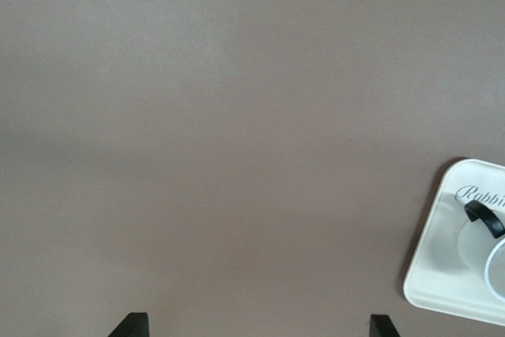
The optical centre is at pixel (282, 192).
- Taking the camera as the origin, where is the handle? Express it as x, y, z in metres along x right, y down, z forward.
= [0.232, 0.023, 0.448]
